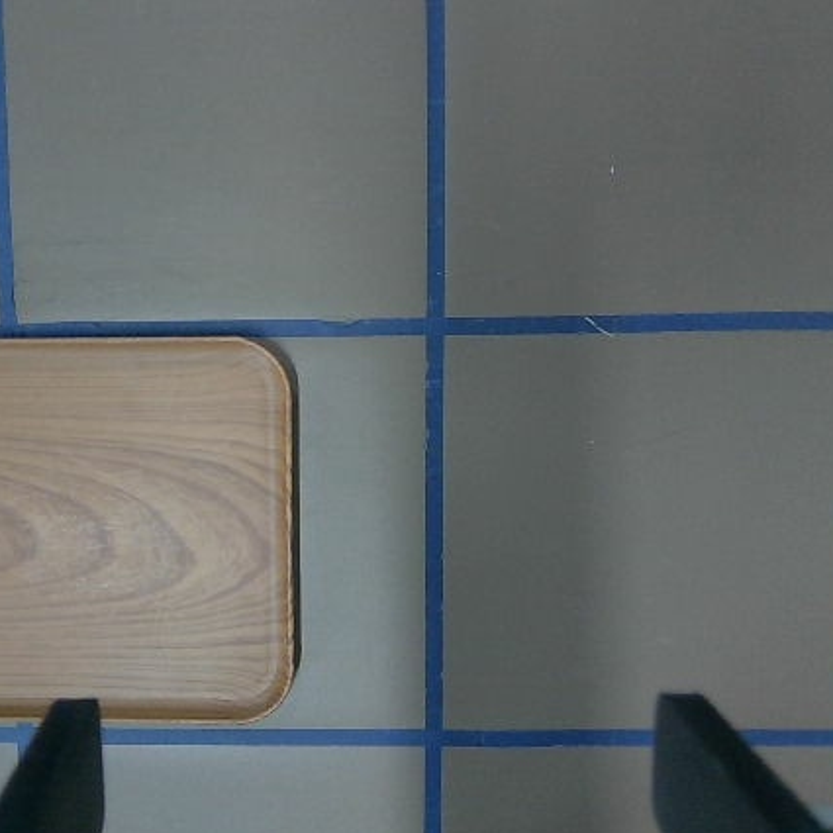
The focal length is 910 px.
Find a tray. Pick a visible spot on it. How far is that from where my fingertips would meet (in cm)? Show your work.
Where the fingertips would meet: pixel (371, 719), depth ≈ 16.0 cm
Tray: pixel (10, 526), depth ≈ 53.2 cm
Ahead = object depth − fingertip depth = 53.2 − 16.0 = 37.2 cm
Right of the fingertips ≈ -18.2 cm
Down from the fingertips ≈ 2.0 cm
Distance = √(ahead² + right² + down²) = √(37.2² + (-18.2)² + 2.0²) = 41.5 cm
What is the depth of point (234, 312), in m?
0.517
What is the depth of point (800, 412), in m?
0.507
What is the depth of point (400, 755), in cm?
53.5
